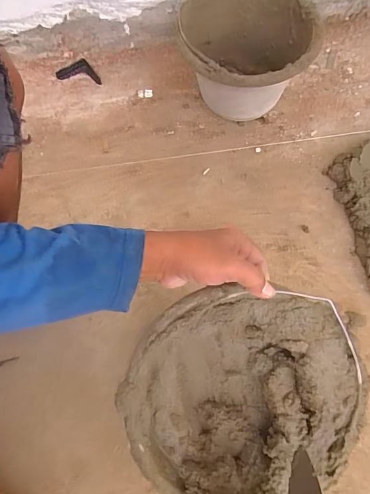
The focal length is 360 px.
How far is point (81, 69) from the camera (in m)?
0.820
